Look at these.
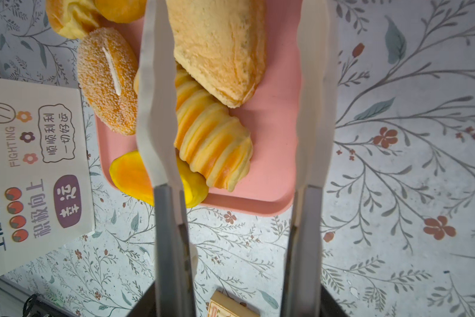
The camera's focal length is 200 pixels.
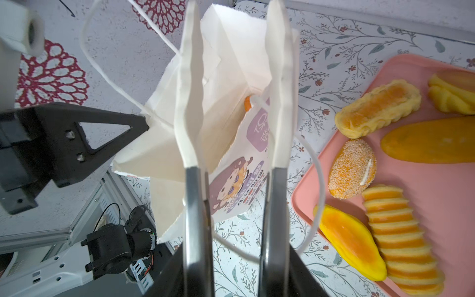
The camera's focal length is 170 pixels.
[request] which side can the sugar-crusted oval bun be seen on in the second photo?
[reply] right
